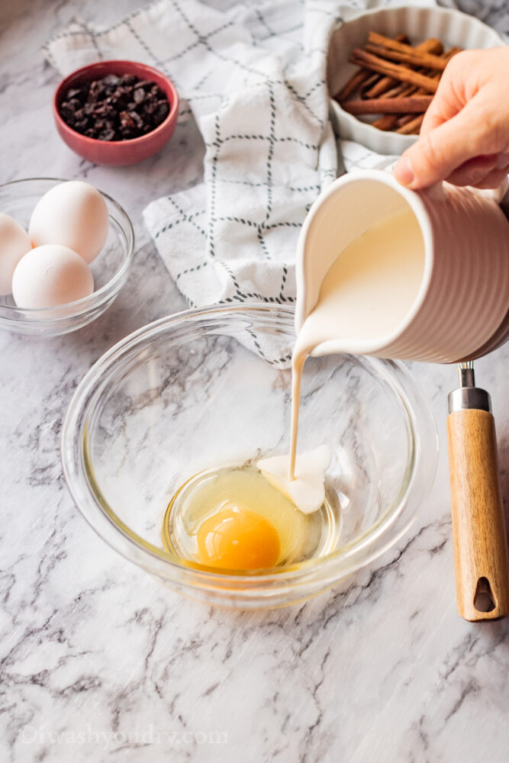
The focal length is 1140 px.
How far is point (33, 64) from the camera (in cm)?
81.2
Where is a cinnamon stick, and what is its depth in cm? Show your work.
Location: (389, 105)
Endpoints: (343, 107), (430, 102)
Span in pixels = sqrt((430 - 343)^2 + (107 - 102)^2) = 87 px
True span: about 5.9 cm
Distance from the camera = focal length * true span / span in pixels = 1140 * 5.9 / 87 = 77.3 cm
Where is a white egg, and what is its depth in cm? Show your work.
Location: (71, 219)
Endpoints: (33, 210), (107, 227)
Span in pixels = sqrt((107 - 33)^2 + (227 - 210)^2) = 76 px
True span: about 4.5 cm
Distance from the camera = focal length * true span / span in pixels = 1140 * 4.5 / 76 = 67.5 cm
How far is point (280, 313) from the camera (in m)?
0.65
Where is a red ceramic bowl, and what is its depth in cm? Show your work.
Location: (117, 146)
Endpoints: (54, 116), (176, 116)
Span in pixels = 176 - 54 = 122 px
True span: about 7.9 cm
Distance from the camera = focal length * true span / span in pixels = 1140 * 7.9 / 122 = 73.8 cm
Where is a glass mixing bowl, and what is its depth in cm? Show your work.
Location: (236, 423)
Endpoints: (65, 423), (434, 460)
Span in pixels = sqrt((434 - 65)^2 + (460 - 423)^2) = 371 px
True span: about 20.9 cm
Distance from the camera = focal length * true span / span in pixels = 1140 * 20.9 / 371 = 64.2 cm
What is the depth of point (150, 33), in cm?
80.0
